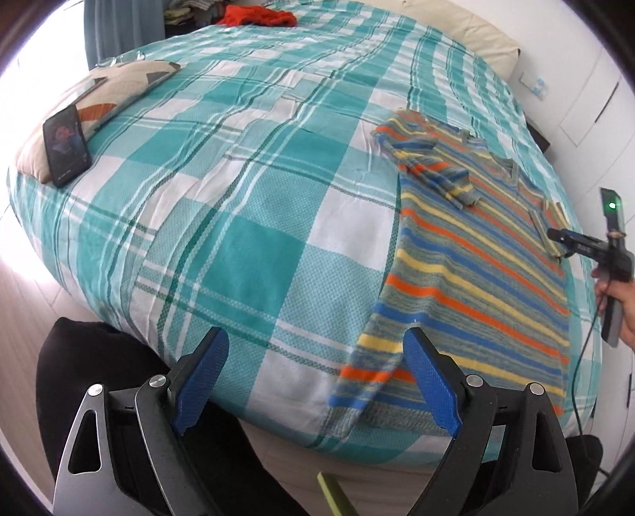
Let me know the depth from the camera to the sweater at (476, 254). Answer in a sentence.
Judging by eye, the sweater at (476, 254) is 240 mm from the camera.
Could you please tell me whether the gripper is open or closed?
The gripper is open.
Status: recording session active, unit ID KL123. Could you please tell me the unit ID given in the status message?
KL123
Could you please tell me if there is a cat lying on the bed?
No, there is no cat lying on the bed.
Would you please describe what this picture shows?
A gripper with blue pads faces a bed with a plaid cover, on which lie a striped long-sleeved top, a patterned pillow, a phone and a bundle of red fabric, while a hand at the right holds a dark device with a green light.
